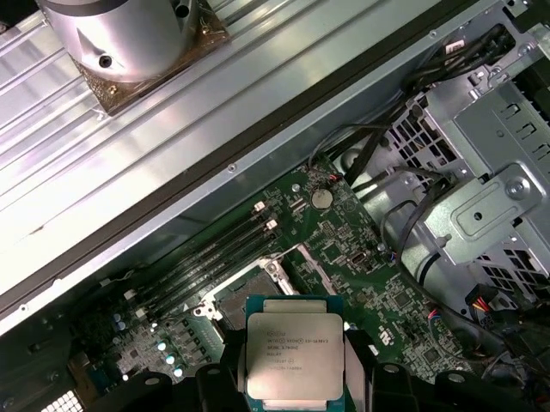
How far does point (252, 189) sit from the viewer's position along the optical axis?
1.038 ft

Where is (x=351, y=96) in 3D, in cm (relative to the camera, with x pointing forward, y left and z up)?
(19.1, -4.3, 6.4)

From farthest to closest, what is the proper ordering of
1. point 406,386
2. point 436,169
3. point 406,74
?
point 436,169
point 406,74
point 406,386

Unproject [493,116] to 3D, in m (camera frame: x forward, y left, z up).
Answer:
(0.254, -0.165, 0.071)

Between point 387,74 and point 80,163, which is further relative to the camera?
point 80,163

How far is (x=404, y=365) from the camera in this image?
318 mm

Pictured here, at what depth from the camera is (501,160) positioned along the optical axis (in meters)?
0.251

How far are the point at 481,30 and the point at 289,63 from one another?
19.3 centimetres

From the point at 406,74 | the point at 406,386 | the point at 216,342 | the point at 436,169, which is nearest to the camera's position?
the point at 406,386

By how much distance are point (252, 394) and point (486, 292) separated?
23.3cm

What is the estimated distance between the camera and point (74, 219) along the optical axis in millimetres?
367

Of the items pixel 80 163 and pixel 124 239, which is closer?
pixel 124 239

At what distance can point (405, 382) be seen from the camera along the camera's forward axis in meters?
0.099

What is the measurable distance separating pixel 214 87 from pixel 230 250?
17.9 cm

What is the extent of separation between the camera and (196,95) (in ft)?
1.220

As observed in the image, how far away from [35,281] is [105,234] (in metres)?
0.046

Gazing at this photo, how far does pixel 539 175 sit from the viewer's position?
0.249 m

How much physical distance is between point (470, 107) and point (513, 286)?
0.541 feet

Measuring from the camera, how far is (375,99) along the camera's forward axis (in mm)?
280

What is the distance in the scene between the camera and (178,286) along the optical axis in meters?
0.326

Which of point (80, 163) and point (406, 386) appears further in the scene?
point (80, 163)

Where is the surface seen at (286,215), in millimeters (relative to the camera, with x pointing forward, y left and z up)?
(333, -11, -5)

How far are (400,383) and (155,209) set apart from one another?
0.144m
